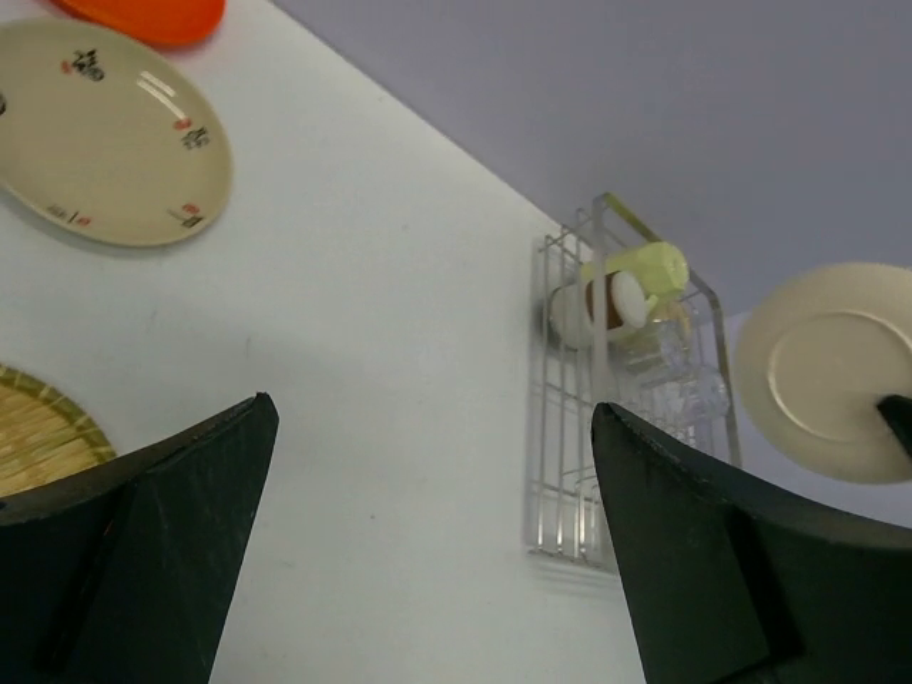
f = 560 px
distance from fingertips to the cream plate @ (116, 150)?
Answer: 33.7 centimetres
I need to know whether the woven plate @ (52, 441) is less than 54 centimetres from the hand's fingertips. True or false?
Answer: true
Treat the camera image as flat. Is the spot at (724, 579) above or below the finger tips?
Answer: below
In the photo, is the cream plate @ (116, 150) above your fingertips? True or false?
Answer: true
